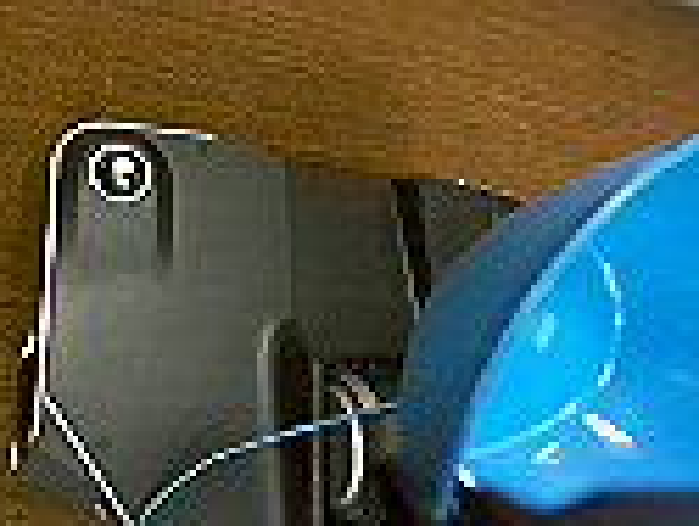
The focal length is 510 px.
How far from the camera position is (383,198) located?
2.301 ft

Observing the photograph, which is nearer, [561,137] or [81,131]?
[81,131]

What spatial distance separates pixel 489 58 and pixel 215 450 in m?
1.012

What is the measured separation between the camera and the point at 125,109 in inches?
29.56

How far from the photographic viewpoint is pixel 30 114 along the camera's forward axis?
0.673 meters

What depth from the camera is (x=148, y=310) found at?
0.455m

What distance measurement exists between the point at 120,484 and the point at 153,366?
98 millimetres

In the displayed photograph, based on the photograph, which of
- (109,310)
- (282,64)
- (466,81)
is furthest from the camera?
(466,81)

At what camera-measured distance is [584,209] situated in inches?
5.87

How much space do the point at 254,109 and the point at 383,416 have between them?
0.593m

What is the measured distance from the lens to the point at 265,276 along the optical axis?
521mm

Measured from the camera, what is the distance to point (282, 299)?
0.527 m

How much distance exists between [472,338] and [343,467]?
315mm

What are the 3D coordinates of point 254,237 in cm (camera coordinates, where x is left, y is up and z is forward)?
(10.0, 2.6, 52.4)

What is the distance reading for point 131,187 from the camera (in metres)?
0.465

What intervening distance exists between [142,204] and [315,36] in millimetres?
593

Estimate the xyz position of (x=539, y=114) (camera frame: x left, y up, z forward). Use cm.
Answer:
(-43.3, 34.0, 118.9)

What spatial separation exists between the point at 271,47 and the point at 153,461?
710 millimetres

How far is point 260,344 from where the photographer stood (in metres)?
0.495

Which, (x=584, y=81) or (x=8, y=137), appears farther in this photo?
(x=584, y=81)

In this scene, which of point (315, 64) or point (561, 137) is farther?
point (561, 137)

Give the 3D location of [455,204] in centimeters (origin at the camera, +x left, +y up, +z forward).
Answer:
(-14.2, 8.0, 69.6)

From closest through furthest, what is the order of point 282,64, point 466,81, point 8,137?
point 8,137 → point 282,64 → point 466,81
